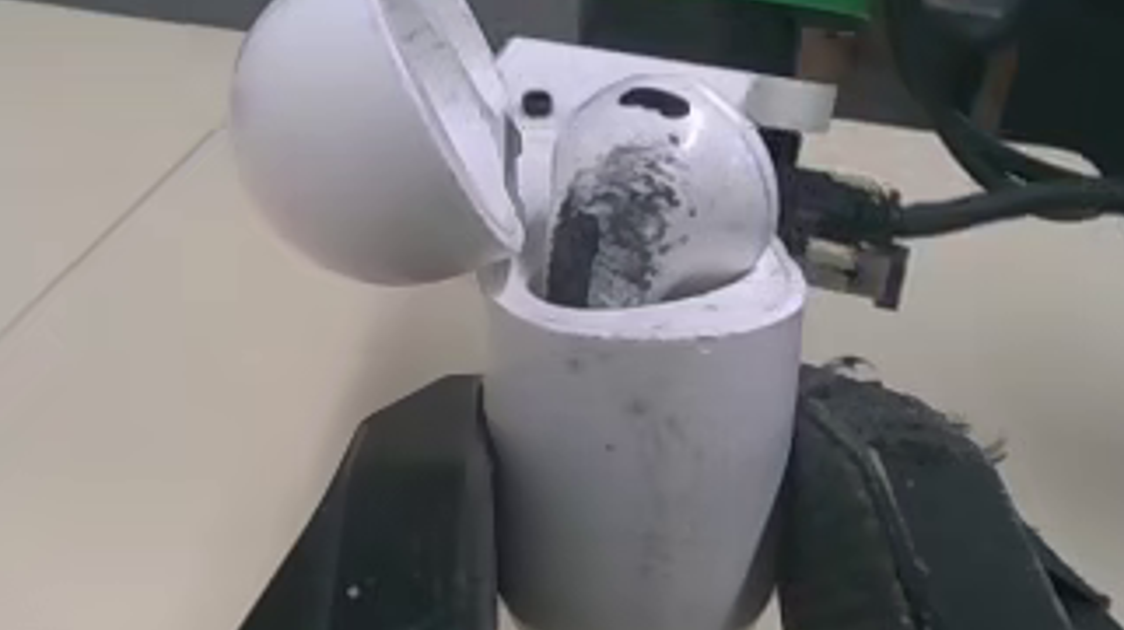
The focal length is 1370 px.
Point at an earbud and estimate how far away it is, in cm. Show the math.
Position in the image: (667, 183)
Edge pixels: (554, 192), (775, 192)
Apparent size = 775 - 554 = 221 px
Actual size ≈ 1.3 cm
Depth = focal length × actual size / apparent size = 1370 × 1.3 / 221 = 8.1 cm
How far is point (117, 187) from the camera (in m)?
0.47
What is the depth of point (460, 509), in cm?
7.4
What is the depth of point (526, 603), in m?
0.09
